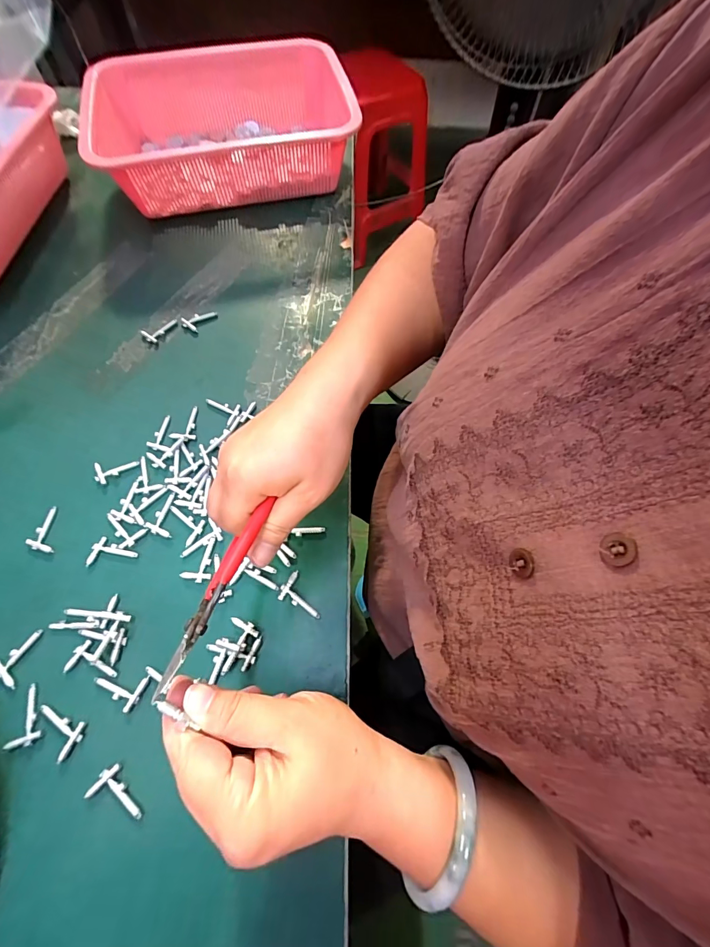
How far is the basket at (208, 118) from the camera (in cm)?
47.2
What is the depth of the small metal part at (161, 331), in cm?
41.3
